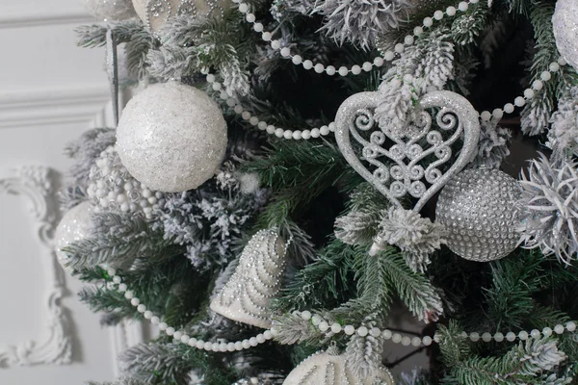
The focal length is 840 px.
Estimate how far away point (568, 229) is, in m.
0.546
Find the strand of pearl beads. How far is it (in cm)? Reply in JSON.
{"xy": [429, 339], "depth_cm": 62.7}
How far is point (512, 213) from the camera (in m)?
0.590
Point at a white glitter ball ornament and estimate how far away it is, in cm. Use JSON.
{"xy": [171, 137], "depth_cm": 61.2}
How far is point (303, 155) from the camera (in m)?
0.676
